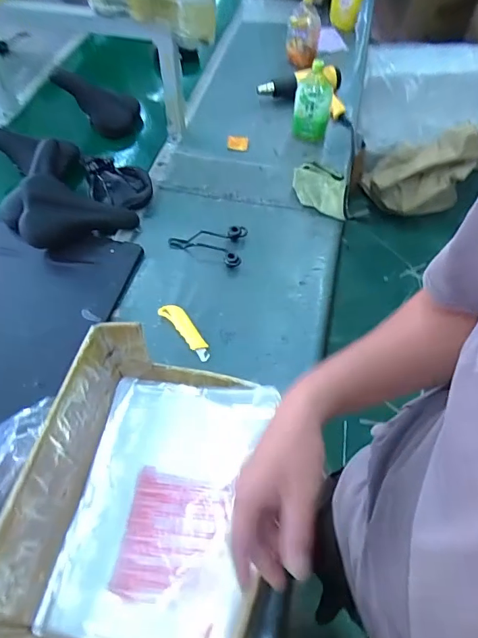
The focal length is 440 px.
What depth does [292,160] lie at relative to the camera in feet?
3.846

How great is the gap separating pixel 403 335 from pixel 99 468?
0.561 meters

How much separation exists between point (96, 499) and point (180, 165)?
0.892 meters

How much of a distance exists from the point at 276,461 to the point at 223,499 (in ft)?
1.120

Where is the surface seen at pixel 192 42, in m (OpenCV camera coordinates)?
(-0.123, -0.720, 1.154)

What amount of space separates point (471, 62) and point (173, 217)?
183.6 cm

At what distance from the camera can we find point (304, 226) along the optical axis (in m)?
1.080

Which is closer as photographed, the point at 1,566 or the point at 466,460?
the point at 466,460

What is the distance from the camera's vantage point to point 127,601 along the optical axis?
0.615 metres

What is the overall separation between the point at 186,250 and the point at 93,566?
0.671 metres

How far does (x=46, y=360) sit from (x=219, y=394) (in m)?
0.459

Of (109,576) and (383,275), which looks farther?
(383,275)

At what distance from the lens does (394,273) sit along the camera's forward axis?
186.2 cm

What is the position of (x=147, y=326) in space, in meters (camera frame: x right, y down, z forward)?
(-0.190, 0.016, 0.920)

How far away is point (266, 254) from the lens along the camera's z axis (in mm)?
1023

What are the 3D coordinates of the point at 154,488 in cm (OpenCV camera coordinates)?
(-13.5, 27.2, 70.8)

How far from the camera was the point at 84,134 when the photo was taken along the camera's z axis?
1.360 metres

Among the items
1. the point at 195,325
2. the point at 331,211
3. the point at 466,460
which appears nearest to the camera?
the point at 466,460

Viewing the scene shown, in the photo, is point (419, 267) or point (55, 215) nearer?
point (55, 215)

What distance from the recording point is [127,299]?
97.5 cm

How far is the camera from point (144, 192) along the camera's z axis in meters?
1.108

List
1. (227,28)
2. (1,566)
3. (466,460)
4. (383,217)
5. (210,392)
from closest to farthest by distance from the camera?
(466,460)
(1,566)
(210,392)
(227,28)
(383,217)

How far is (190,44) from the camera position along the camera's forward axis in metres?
1.165
